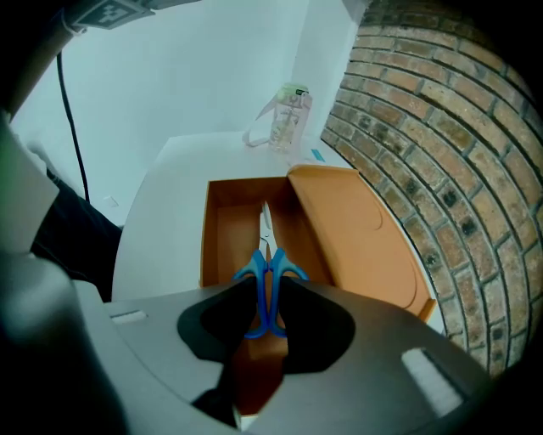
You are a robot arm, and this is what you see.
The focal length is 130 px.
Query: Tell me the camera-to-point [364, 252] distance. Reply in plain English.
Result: From the viewpoint of this photo, point [364, 252] is 0.117 m away.
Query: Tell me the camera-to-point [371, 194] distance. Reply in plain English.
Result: From the viewpoint of this photo, point [371, 194] is 0.175 m away.
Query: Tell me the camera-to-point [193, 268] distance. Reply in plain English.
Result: From the viewpoint of this photo, point [193, 268] is 0.144 m away.
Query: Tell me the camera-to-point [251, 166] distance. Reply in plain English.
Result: From the viewpoint of this photo, point [251, 166] is 0.288 m away.
